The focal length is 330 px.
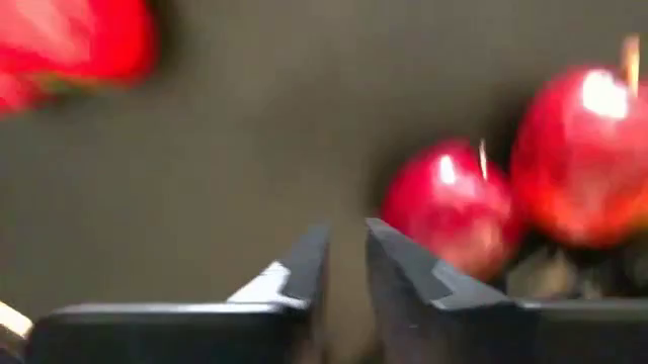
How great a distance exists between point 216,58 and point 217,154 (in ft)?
0.199

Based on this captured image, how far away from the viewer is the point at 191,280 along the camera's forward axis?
10.37 inches

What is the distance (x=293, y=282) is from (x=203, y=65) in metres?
0.176

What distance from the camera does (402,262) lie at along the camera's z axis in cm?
7.4

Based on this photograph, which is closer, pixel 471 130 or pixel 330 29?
pixel 330 29

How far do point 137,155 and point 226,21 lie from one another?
10.6 centimetres

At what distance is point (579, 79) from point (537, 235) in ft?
0.362

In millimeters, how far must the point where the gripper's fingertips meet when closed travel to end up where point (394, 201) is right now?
107

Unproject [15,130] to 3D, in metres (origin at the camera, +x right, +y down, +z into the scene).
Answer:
(-0.208, -0.032, 0.221)

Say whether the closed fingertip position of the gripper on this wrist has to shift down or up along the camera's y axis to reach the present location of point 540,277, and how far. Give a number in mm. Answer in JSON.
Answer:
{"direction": "down", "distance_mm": 49}

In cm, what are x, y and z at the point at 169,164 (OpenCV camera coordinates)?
(-10.4, -1.0, 22.2)

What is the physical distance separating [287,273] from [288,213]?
0.167 metres

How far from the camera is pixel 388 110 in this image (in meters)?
0.211

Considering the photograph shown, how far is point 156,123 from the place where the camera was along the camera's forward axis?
213mm

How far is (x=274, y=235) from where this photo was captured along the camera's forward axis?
9.49 inches

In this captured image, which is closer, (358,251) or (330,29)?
(330,29)

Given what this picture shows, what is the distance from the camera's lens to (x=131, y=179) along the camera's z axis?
227 mm

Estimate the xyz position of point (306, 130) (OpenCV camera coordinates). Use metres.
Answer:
(-0.011, -0.031, 0.215)

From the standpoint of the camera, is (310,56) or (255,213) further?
(255,213)

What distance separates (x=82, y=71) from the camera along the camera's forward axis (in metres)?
0.159

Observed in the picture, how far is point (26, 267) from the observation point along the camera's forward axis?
0.259 metres

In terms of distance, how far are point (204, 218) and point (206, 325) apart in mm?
217

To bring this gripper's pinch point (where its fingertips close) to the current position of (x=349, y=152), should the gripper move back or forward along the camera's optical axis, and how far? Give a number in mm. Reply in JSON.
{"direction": "forward", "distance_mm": 111}

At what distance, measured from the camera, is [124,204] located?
23.6 cm

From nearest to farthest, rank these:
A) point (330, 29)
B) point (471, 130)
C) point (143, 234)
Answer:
point (330, 29), point (471, 130), point (143, 234)

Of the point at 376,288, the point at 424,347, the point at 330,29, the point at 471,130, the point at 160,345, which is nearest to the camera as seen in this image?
the point at 160,345

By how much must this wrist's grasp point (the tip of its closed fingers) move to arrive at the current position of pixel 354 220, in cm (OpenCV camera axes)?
(1.3, 1.2, 13.1)
